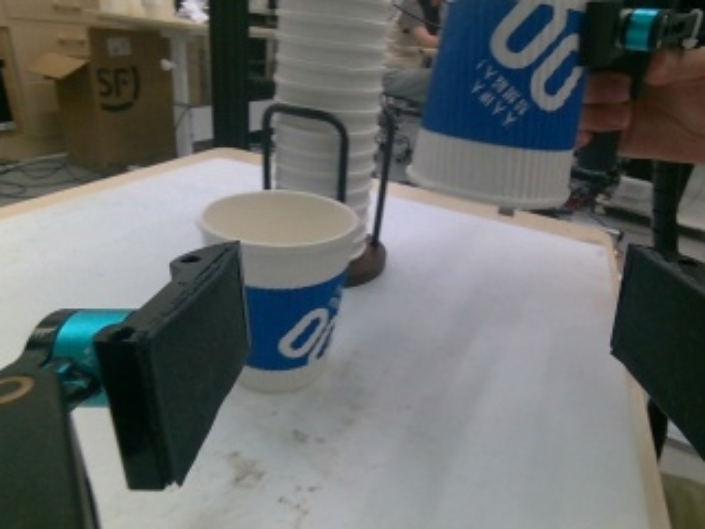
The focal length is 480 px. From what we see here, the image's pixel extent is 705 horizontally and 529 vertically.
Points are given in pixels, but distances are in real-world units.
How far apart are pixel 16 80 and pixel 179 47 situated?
0.88 metres

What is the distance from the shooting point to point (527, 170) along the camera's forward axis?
0.18 meters

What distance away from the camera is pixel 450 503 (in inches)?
8.19

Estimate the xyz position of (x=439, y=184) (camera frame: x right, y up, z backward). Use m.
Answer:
(0.037, 0.034, -0.198)

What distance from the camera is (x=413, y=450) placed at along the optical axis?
23.3 cm

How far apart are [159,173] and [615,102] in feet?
1.63

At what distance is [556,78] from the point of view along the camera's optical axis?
0.571 feet

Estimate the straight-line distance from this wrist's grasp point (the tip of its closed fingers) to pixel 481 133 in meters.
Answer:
0.10

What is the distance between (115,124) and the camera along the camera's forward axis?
2.38m

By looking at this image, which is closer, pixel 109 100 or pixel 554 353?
pixel 554 353

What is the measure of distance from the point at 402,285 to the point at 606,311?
0.17m

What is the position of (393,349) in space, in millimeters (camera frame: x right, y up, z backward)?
(27, -55, -307)

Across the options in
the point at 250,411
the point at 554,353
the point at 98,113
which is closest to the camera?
the point at 250,411

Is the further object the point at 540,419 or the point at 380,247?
the point at 380,247

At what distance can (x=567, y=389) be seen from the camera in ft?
0.93

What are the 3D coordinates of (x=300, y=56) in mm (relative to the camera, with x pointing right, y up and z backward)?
(-34, 139, -321)

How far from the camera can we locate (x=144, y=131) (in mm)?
2492

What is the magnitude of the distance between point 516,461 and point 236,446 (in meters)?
0.14

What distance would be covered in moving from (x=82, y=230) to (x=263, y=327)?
27.1 centimetres

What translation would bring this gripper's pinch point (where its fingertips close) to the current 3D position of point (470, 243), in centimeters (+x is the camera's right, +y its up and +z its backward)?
(10.2, 2.8, -36.4)

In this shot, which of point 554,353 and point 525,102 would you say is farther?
point 554,353

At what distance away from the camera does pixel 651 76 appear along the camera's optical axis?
0.732 feet

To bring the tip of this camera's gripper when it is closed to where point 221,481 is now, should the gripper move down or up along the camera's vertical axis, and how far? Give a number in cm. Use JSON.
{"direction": "down", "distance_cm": 8.7}

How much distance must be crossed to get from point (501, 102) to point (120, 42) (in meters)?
2.57

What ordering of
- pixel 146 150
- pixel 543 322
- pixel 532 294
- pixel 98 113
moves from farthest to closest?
pixel 146 150, pixel 98 113, pixel 532 294, pixel 543 322

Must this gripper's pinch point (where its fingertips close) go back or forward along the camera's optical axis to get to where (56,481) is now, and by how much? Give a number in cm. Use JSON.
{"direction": "back", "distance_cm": 6.4}

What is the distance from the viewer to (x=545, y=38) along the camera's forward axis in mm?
168
